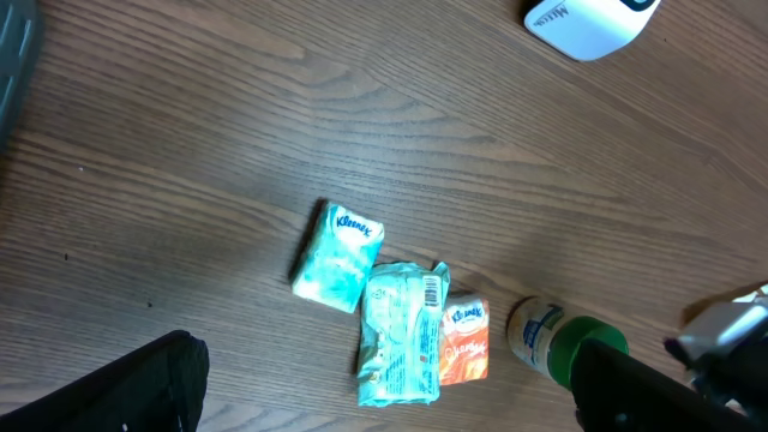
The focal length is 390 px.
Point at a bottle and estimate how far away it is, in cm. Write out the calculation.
Position in the image: (547, 331)
Endpoints: (548, 376), (578, 315)
Apparent size = sqrt((578 - 548)^2 + (376 - 315)^2) = 68 px
Physical size: about 5.6 cm
Depth = focal length * physical size / apparent size = 390 * 5.6 / 68 = 32.1 cm
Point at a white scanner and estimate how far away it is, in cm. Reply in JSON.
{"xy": [588, 28], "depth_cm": 33.2}
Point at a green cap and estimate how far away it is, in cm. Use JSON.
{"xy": [585, 328], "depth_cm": 30.9}
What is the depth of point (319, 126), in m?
0.309
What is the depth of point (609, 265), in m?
0.429
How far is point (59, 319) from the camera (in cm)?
26.5
